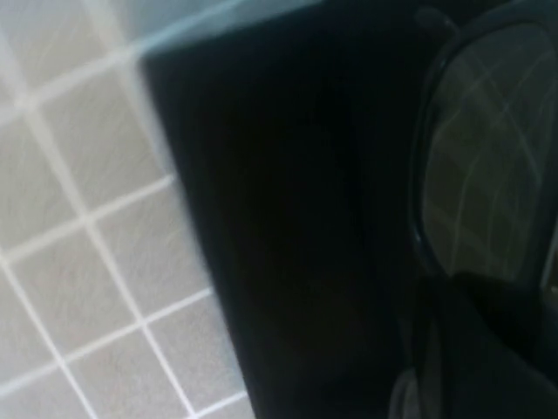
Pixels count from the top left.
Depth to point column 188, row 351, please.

Close to 241 mm.

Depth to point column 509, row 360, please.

Close to 76 mm.

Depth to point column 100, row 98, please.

Close to 218 mm.

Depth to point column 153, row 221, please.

Close to 226 mm.

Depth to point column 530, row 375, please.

Close to 70 mm.

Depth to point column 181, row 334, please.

Close to 238 mm.

